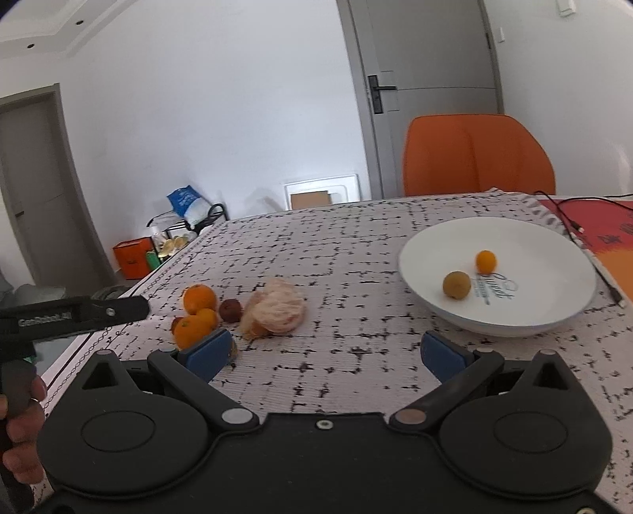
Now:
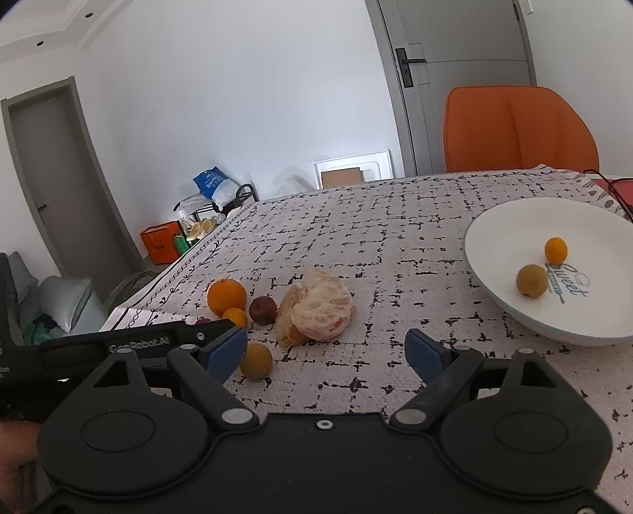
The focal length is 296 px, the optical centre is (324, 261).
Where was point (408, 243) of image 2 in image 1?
[356, 257]
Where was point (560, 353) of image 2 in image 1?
[482, 344]
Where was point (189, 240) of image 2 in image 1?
[160, 257]
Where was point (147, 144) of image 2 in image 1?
[124, 159]
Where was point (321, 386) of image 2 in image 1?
[275, 368]
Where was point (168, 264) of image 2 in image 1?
[141, 277]
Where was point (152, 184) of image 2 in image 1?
[126, 199]
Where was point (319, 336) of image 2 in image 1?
[275, 328]
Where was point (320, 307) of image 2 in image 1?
[277, 305]
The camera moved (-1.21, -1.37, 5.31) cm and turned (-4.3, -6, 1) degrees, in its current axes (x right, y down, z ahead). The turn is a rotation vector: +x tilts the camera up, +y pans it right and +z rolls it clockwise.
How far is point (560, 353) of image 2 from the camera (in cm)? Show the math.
Match in image 1: (482, 344)
Lens distortion: too large to triangulate
Estimated depth ≈ 14.9 cm
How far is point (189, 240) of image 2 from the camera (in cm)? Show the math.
Match in image 1: (160, 257)
Lens distortion: too large to triangulate
Estimated depth ≈ 210.1 cm
